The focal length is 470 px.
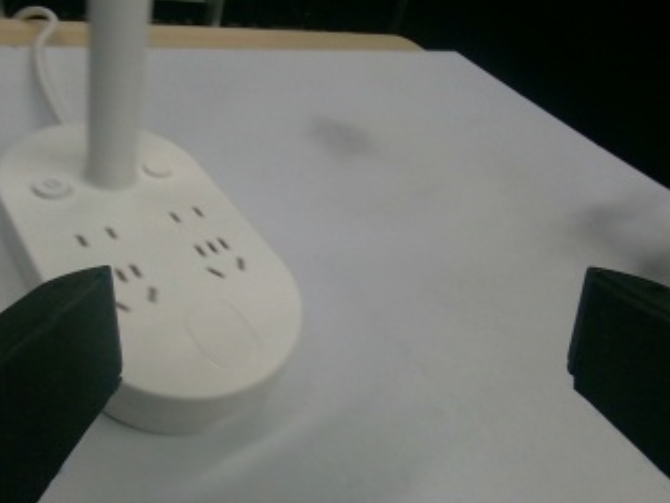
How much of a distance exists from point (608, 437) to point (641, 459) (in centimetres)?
1.8

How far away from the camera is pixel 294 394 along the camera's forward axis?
21.4 centimetres

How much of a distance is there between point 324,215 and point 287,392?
0.448 ft

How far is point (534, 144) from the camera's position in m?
0.536

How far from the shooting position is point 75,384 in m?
0.069

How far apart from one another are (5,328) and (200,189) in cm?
18.9

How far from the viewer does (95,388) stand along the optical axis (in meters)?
0.075

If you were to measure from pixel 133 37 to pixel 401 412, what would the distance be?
202 mm

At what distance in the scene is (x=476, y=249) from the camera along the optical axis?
0.350 metres

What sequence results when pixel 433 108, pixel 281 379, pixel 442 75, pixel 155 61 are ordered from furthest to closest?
pixel 442 75
pixel 433 108
pixel 155 61
pixel 281 379

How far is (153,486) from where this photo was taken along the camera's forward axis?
16.7 cm

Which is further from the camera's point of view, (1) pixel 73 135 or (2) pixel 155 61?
(2) pixel 155 61

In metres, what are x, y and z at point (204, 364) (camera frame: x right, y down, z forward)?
(-0.049, 0.043, 0.172)

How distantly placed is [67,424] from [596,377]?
0.284 ft

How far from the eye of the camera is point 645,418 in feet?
0.246

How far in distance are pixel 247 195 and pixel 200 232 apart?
0.086 meters

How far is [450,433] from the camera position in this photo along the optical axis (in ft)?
0.755

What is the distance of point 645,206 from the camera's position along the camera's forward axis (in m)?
0.518

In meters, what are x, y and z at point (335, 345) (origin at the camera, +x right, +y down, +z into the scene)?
(-0.001, 0.049, 0.242)

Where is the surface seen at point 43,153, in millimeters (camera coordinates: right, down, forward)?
(-144, -49, 219)

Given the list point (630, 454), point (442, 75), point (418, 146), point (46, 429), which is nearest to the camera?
point (46, 429)

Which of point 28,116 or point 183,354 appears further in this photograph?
point 28,116
